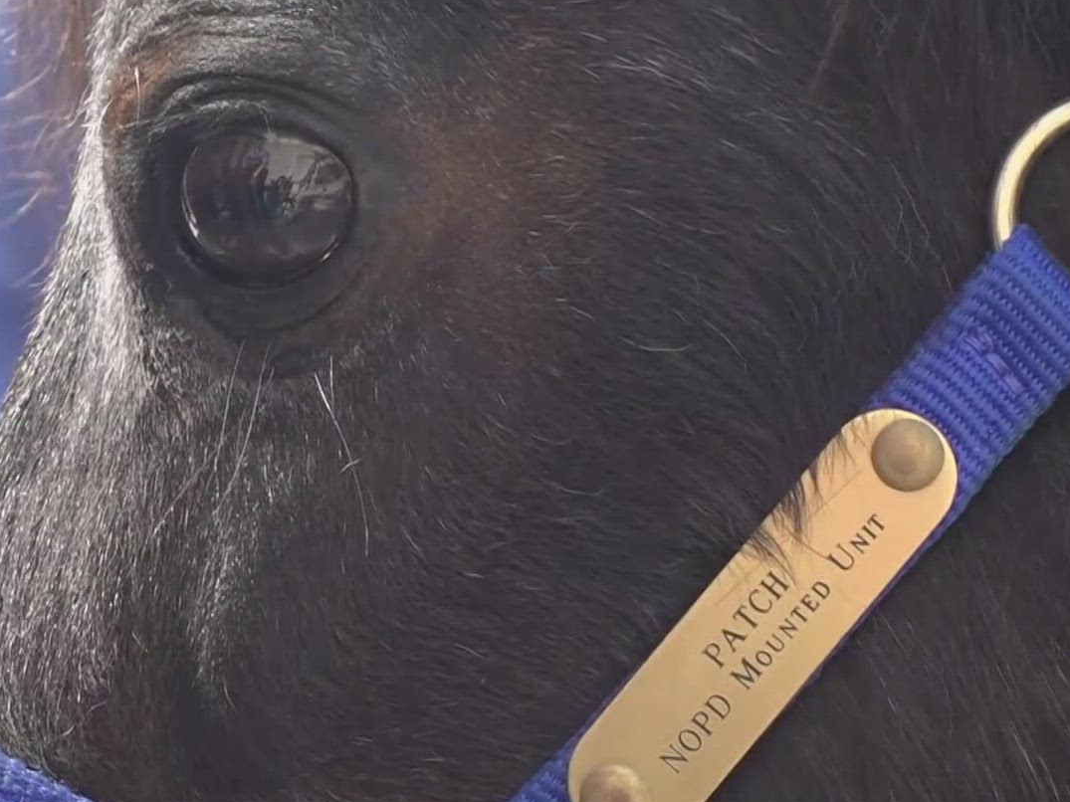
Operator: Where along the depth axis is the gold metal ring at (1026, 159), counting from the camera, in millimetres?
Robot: 627 millimetres
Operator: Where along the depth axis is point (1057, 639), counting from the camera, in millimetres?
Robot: 634 millimetres
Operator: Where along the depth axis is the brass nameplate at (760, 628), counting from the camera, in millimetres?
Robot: 622 millimetres
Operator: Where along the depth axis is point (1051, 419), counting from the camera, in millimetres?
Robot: 632 millimetres
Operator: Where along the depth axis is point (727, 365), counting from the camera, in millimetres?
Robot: 630 millimetres
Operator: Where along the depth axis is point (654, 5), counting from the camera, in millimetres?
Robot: 632 millimetres
